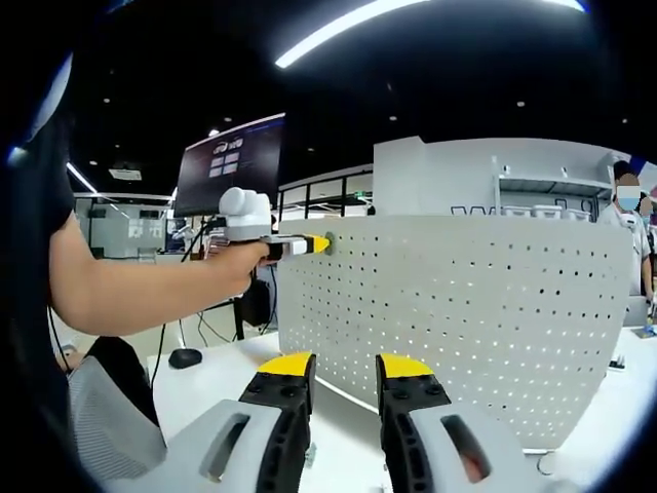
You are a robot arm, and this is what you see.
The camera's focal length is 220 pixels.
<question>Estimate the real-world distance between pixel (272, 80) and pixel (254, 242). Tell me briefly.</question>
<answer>About 2.39 metres, straight-line.</answer>
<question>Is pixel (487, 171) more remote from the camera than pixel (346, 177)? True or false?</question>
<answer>false</answer>
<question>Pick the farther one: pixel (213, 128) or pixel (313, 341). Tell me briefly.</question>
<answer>The farther one is pixel (213, 128).</answer>
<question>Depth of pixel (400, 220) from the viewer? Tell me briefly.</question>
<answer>About 0.32 metres from the camera.</answer>
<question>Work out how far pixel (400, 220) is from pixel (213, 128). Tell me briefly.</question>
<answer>approx 3.42 metres</answer>
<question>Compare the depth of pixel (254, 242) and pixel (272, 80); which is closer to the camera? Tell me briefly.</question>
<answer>Pixel (254, 242) is closer to the camera.</answer>
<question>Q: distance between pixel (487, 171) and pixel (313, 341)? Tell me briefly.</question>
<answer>It comes to 2.82 metres.</answer>
